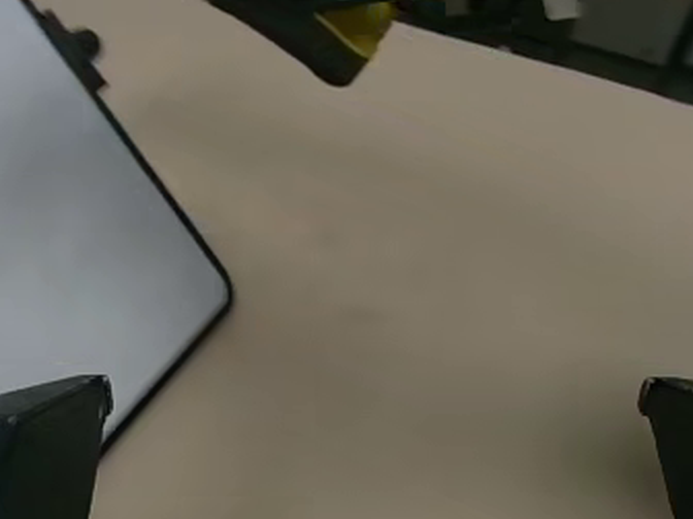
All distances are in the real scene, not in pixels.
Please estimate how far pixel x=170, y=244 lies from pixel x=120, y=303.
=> Approximately 1.4 in
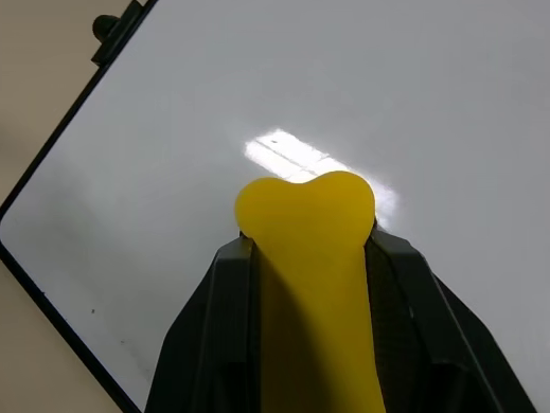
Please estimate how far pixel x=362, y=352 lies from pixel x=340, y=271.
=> Approximately 0.7 in
